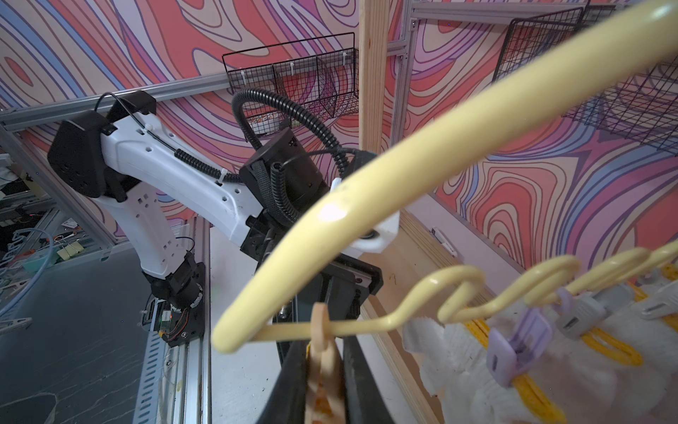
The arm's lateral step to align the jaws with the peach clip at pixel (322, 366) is 0.002 m left.
